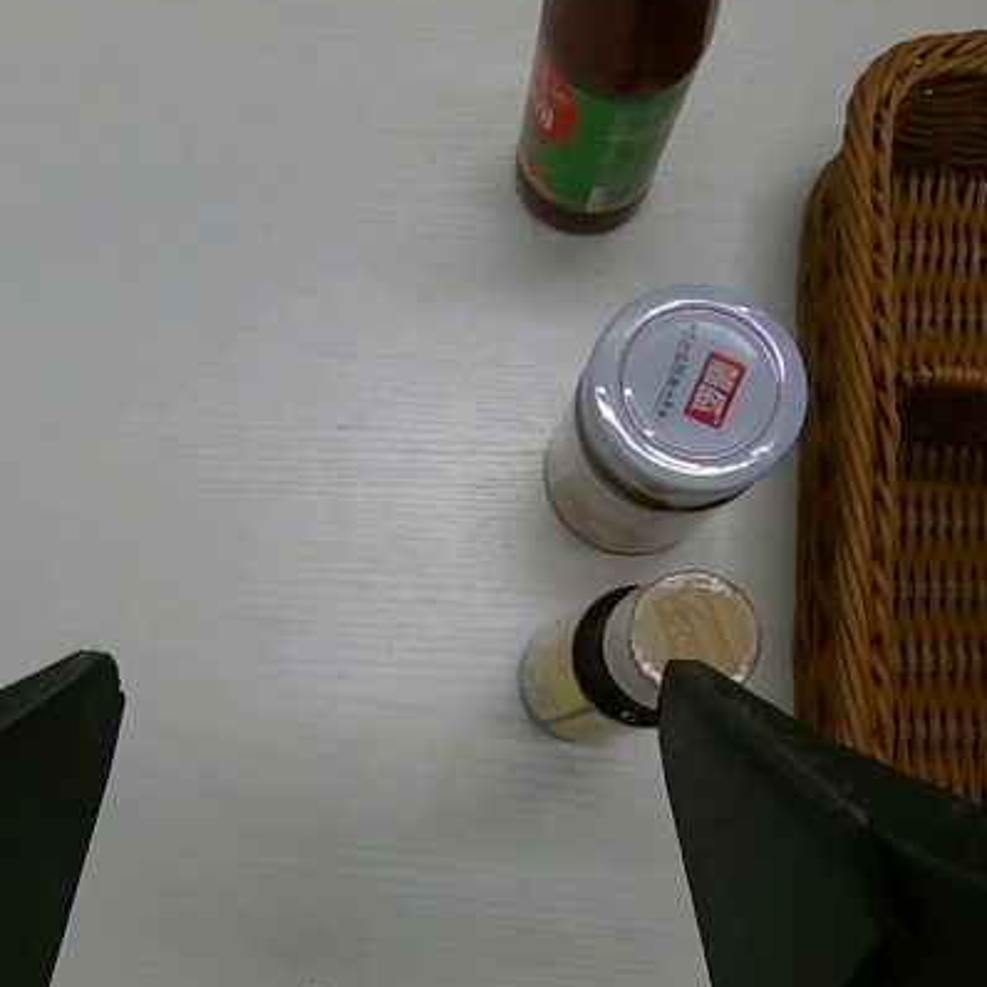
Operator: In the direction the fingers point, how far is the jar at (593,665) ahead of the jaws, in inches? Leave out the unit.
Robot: 1.9
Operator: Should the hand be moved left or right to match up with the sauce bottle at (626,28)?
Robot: right
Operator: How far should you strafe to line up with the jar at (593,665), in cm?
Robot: right 4.7
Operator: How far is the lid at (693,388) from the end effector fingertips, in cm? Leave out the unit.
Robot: 16.0
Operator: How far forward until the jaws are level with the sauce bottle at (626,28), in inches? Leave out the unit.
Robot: 8.2
